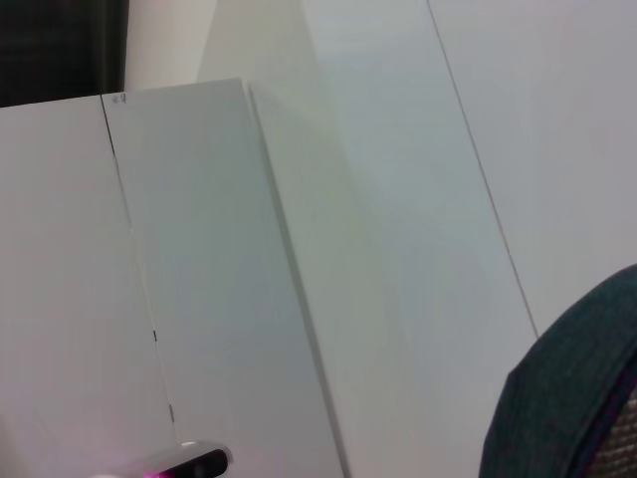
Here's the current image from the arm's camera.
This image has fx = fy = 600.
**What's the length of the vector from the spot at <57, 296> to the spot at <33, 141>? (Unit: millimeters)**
384 mm.

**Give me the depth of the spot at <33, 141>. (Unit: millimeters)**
1465 mm.

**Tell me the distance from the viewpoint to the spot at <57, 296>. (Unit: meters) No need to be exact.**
1.38 m.

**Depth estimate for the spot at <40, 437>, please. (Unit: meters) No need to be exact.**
1.31 m.

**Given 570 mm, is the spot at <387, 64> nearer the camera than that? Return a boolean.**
False

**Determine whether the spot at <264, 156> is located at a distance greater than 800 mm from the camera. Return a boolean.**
True

